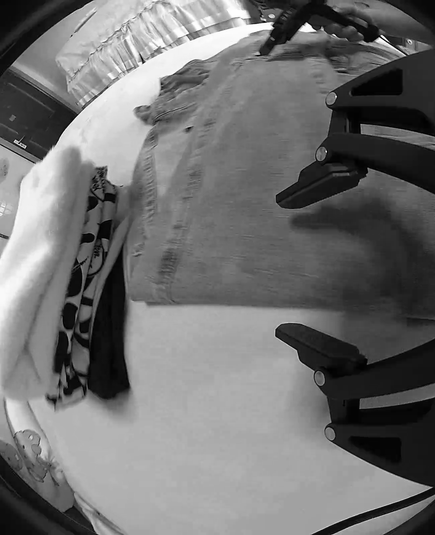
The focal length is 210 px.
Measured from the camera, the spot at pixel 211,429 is 14 centimetres away.
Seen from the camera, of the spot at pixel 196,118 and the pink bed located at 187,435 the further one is the spot at pixel 196,118.
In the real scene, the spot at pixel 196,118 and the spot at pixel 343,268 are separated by 24 centimetres, point to point.
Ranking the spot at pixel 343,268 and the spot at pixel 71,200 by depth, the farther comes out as the spot at pixel 71,200.
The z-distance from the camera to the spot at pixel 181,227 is 17 centimetres.
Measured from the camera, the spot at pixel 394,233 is 10 centimetres away.
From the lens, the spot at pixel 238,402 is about 14 centimetres away.
